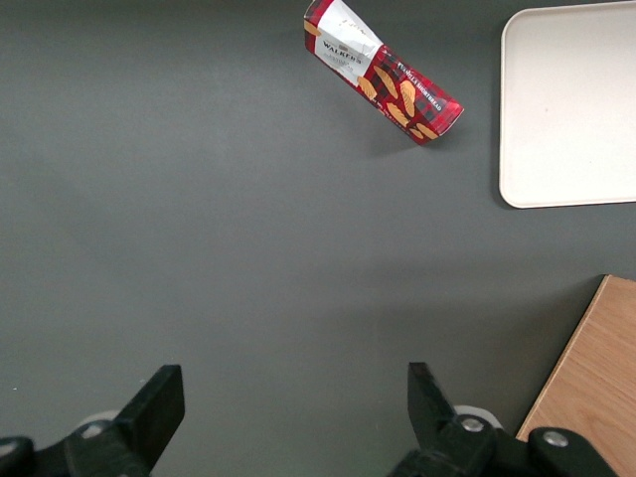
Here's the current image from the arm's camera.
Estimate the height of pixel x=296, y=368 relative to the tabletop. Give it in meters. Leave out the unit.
0.000
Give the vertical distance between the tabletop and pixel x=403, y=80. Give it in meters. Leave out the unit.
0.103
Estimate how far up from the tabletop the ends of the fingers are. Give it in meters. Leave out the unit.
0.417
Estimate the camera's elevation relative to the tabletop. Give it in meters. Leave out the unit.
0.569
